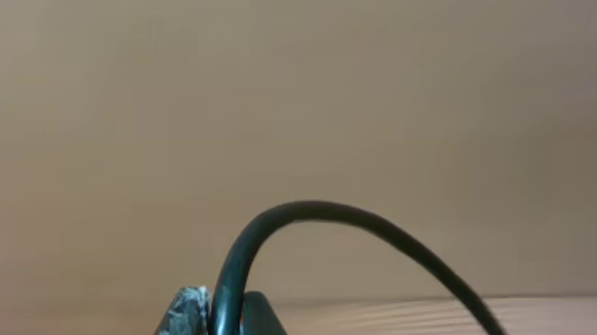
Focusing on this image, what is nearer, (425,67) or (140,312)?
(425,67)

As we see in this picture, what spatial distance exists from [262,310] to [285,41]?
1.269 feet

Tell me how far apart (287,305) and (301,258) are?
4.42 inches

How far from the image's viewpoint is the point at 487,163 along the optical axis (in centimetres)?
51.5

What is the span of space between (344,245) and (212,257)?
18.5 centimetres

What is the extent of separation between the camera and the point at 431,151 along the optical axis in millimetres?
517

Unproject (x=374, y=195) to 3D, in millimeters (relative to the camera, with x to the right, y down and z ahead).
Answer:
(76, 27, 576)

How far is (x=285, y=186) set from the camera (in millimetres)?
593

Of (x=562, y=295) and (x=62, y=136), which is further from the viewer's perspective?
(x=562, y=295)

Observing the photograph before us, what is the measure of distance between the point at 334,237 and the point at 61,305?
553 mm

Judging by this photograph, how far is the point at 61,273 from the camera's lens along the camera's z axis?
2.806 feet

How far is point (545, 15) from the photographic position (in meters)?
0.397

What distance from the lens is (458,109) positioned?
1.554 ft

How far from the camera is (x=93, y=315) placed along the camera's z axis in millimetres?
882

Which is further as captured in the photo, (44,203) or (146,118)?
(44,203)

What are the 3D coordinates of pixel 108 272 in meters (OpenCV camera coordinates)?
(-0.291, 0.160, 0.818)

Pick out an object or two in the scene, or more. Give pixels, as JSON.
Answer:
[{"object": "black cable", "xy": [376, 226]}]

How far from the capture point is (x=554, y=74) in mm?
432
